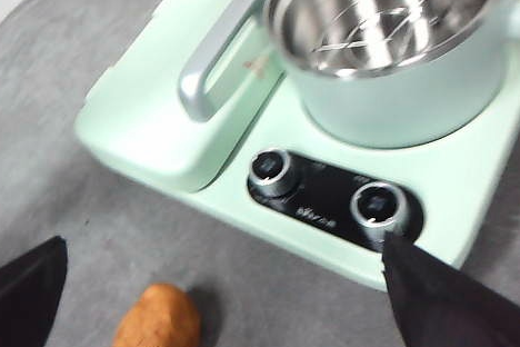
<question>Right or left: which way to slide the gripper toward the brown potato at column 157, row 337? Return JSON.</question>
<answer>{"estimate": "left"}</answer>
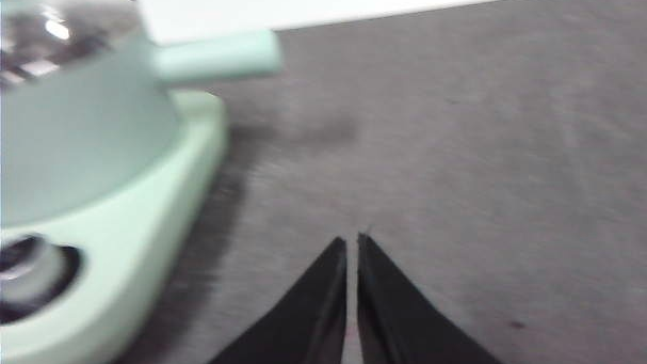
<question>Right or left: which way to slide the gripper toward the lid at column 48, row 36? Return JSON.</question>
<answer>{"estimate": "left"}</answer>
